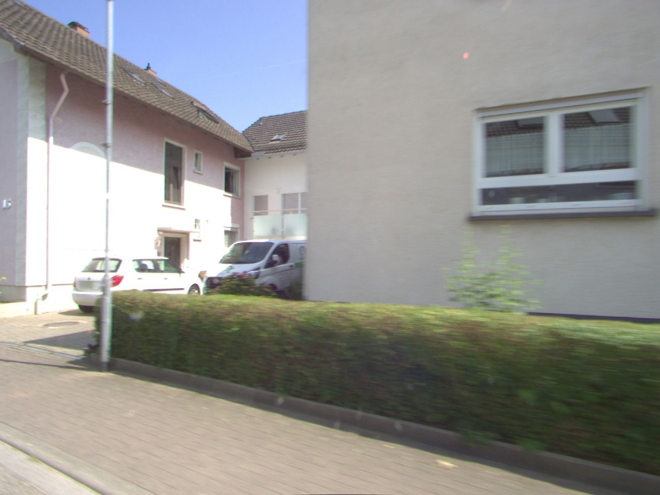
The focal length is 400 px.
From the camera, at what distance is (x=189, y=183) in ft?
52.9

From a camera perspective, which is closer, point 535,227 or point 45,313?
point 535,227

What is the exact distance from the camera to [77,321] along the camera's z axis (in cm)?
943

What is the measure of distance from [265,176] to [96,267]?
9.44 metres

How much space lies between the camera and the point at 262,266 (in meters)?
11.2

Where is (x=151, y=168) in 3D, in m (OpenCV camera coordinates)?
(-6.22, -2.63, 14.32)

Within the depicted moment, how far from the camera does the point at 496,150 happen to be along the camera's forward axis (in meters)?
5.01

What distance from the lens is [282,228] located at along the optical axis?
1586cm

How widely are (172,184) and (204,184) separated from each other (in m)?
1.67

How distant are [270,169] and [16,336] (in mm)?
12834

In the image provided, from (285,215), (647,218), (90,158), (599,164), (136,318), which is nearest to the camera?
(647,218)

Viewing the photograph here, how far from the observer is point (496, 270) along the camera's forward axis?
387 cm

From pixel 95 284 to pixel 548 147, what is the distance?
10436 mm

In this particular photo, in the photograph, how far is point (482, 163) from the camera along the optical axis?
197 inches

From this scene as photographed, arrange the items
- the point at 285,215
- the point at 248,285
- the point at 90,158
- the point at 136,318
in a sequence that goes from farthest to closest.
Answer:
the point at 285,215 > the point at 90,158 > the point at 248,285 > the point at 136,318

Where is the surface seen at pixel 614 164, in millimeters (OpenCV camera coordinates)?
(3201, -901, 4510)

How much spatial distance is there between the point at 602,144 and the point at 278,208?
1536 cm

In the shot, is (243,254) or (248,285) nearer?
(248,285)

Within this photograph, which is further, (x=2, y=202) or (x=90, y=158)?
(x=90, y=158)

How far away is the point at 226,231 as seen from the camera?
18558mm

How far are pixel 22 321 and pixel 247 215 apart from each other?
36.3 ft

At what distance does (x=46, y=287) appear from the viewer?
35.9 ft

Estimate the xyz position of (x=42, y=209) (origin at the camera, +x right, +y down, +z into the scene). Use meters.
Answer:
(-7.56, -0.95, 10.85)
